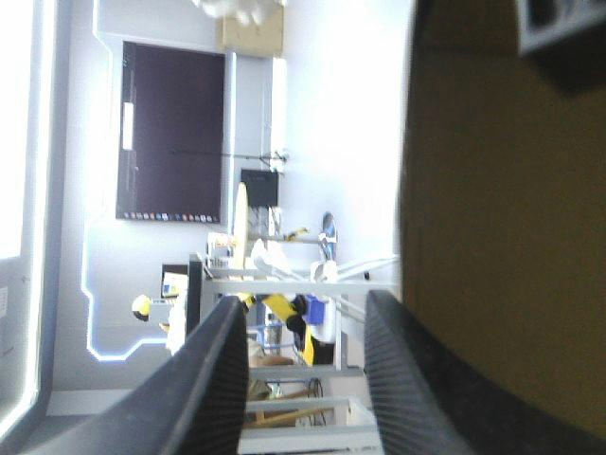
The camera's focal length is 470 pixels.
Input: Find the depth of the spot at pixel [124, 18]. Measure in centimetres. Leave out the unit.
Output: 531.5
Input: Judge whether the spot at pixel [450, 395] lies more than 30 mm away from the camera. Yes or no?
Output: Yes
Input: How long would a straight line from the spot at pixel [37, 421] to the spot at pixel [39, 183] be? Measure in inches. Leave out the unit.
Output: 103.1
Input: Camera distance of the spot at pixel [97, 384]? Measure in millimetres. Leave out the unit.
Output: 5509
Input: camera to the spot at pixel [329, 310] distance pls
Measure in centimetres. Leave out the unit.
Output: 353.6
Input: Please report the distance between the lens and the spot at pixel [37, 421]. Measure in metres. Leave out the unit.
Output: 5.178
